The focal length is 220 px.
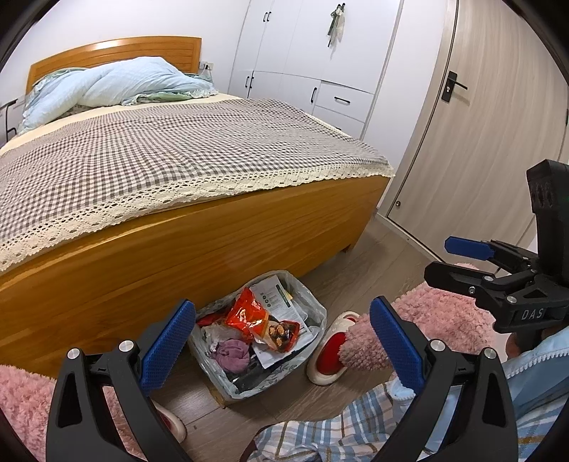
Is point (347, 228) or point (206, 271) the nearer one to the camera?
point (206, 271)

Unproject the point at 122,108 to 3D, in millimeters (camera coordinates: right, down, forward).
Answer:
(-827, -682, 760)

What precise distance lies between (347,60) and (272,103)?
0.700m

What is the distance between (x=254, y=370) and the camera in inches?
14.85

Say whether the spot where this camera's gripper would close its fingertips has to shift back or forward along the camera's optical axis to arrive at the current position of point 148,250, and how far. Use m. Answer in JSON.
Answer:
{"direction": "forward", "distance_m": 0.110}

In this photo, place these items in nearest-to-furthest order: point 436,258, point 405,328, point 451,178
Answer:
point 405,328 < point 451,178 < point 436,258

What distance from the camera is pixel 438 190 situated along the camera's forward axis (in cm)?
96.0

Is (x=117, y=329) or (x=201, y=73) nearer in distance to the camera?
(x=117, y=329)

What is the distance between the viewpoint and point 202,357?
0.338 meters

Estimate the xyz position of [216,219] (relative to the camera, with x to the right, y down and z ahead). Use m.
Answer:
(-0.092, -0.028, 0.299)

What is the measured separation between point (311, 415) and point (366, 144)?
0.889 m

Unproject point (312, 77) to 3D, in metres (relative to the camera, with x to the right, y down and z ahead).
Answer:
(0.224, -1.164, 1.256)

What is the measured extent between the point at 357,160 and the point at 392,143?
30.54 inches

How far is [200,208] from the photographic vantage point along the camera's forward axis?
275 millimetres

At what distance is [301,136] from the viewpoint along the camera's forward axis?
0.608m

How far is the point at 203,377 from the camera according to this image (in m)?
0.450

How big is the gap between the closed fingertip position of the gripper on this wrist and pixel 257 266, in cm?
33.0

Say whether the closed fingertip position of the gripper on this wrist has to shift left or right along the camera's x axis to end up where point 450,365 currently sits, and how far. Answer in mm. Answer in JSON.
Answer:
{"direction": "right", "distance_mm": 61}

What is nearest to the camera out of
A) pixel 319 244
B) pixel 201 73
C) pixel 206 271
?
pixel 206 271

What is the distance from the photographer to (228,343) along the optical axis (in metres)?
0.380

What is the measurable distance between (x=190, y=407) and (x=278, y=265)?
0.431m

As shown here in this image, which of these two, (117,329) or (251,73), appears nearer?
(117,329)

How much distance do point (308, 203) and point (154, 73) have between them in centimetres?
122.5

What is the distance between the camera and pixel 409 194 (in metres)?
1.099

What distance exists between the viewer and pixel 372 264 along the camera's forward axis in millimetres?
947

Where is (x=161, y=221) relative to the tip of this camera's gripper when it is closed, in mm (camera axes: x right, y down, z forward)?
(-146, -56, 109)

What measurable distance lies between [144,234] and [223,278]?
0.195 m
